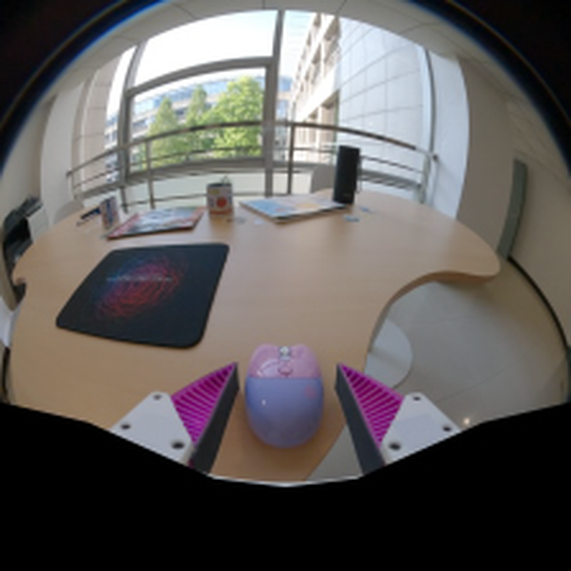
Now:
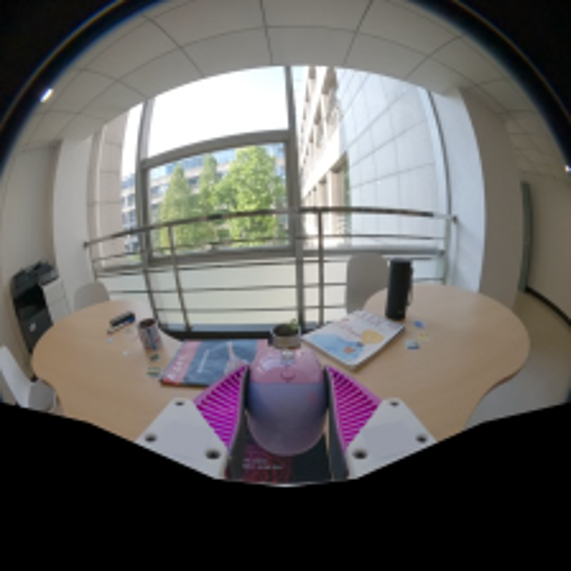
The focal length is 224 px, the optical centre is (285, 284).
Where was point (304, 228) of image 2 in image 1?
[276, 141]
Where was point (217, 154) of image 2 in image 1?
[203, 79]
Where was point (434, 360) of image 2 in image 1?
[372, 231]
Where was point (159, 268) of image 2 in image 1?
[134, 182]
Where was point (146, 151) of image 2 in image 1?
[133, 82]
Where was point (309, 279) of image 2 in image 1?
[277, 188]
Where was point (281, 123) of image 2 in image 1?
[266, 51]
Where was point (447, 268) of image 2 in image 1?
[423, 202]
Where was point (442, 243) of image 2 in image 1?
[420, 177]
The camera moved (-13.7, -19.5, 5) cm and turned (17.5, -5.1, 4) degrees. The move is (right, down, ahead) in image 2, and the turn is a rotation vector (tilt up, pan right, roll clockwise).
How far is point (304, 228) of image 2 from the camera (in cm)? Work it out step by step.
Match in image 1: (276, 141)
Lens distortion: too large to triangulate
Estimated depth ≈ 184.3 cm
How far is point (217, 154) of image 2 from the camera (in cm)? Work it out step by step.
Match in image 1: (203, 79)
Lens distortion: too large to triangulate
Estimated depth ≈ 166.7 cm
